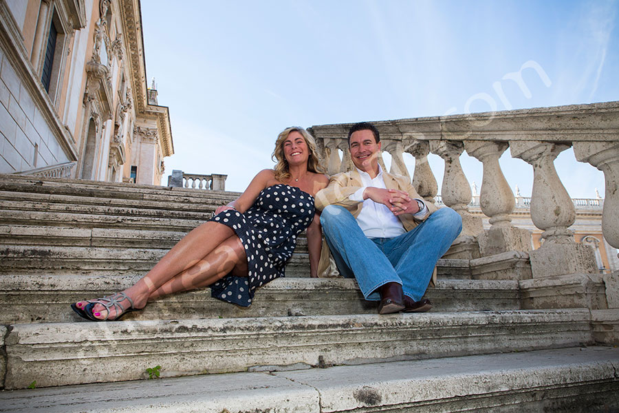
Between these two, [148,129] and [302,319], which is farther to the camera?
[148,129]

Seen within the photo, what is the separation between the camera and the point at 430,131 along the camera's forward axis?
3.42 metres

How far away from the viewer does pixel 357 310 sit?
2.16m

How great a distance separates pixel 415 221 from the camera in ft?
8.33

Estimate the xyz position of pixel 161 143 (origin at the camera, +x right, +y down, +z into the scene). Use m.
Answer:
(-10.73, -4.56, 29.33)

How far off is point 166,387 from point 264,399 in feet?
1.22

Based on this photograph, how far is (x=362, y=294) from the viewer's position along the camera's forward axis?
84.4 inches

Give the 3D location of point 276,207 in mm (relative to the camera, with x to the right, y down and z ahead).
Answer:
(-205, 6, 2494)

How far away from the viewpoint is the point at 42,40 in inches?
293

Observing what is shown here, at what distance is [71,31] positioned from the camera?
9.45 m

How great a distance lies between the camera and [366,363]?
1.74m

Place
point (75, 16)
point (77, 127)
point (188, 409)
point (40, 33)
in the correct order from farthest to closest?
point (77, 127) → point (75, 16) → point (40, 33) → point (188, 409)

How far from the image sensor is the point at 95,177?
1359 centimetres

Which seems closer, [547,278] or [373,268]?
[373,268]

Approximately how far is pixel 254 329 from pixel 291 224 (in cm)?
95

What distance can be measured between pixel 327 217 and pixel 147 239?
1.32 m

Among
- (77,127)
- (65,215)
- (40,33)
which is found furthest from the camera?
(77,127)

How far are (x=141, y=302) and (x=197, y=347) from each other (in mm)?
367

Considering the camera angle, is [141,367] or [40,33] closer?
[141,367]

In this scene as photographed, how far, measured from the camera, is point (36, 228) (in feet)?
8.34

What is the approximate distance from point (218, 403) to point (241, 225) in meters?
1.11

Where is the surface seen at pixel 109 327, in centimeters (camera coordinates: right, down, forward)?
(-72, 43, 146)

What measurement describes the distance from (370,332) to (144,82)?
82.2 feet
